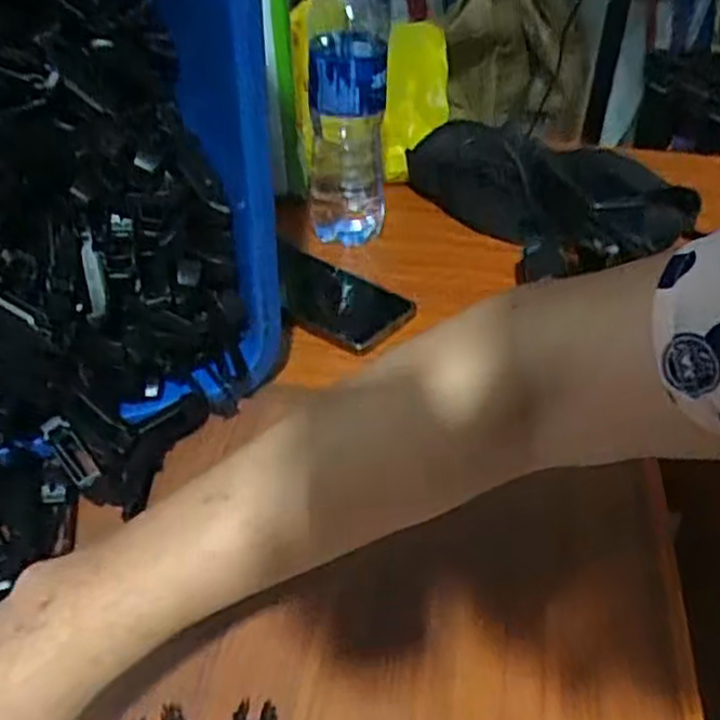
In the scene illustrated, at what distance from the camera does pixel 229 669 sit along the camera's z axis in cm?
36.4

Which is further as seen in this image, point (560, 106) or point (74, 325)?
point (560, 106)

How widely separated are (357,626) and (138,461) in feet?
0.534

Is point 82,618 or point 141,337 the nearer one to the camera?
point 82,618

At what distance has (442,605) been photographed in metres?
0.383

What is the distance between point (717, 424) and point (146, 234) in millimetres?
343

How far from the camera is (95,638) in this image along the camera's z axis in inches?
10.46

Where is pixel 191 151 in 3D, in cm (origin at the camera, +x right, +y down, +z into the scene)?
(-10.6, -13.1, 49.2)

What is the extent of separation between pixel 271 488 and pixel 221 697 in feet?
0.445

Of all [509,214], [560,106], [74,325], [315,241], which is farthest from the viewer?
[560,106]

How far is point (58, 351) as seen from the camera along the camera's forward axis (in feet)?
1.415

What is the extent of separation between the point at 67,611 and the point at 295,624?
131mm

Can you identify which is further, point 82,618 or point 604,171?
point 604,171

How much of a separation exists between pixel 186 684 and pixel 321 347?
0.271 metres

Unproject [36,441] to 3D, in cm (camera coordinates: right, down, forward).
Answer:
(-19.2, 4.9, 46.3)

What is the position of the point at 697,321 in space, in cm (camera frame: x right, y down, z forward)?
(10.9, -1.2, 24.4)

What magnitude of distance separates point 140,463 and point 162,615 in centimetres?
18.6

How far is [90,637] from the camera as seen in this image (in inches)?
10.46

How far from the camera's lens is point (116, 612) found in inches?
10.56

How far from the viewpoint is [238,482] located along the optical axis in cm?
28.8

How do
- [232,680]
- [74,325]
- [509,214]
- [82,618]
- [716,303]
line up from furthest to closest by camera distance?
1. [509,214]
2. [74,325]
3. [232,680]
4. [82,618]
5. [716,303]

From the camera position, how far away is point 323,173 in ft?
2.162

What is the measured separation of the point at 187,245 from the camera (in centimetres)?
47.6
